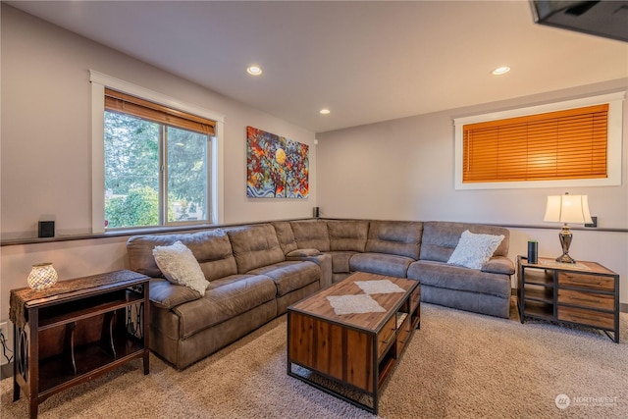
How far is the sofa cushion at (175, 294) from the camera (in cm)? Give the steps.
Edges: (150, 280), (199, 298)
Actual span ≈ 39.6 cm
Span in the image = sqrt((199 - 150)^2 + (298 - 280)^2) = 52 px
Focal length ≈ 260 px
Distance from the camera = focal length * actual span / span in the image = 260 * 39.6 / 52 = 198.0 cm
